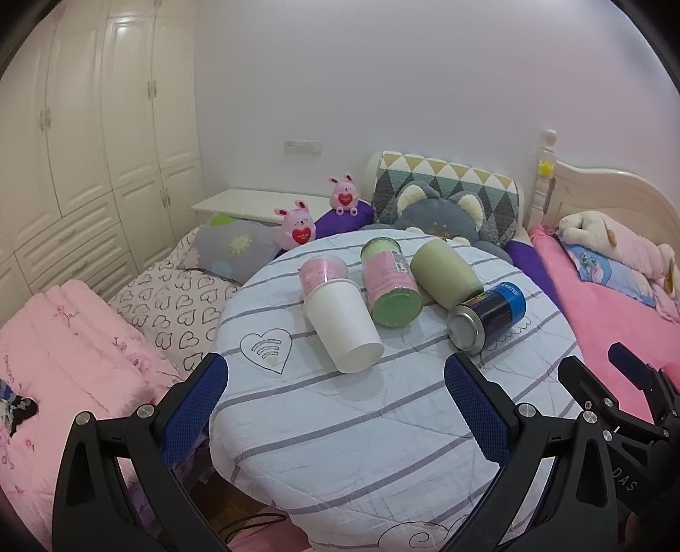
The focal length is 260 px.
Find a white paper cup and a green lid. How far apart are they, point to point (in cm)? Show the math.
White paper cup: at (336, 311), depth ≈ 26.5 cm
Green lid: at (398, 307), depth ≈ 30.4 cm
Gap across the image ≈ 7.4 cm
Depth gap = 30.4 - 26.5 = 3.9 cm
Straight-line distance = √(gap across the image² + depth gap²) = √(7.4² + 3.9²) = 8.4 cm
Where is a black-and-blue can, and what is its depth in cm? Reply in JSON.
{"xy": [485, 317], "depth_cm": 25.5}
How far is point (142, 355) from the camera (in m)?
0.54
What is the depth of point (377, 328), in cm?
32.2
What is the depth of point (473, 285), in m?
0.31
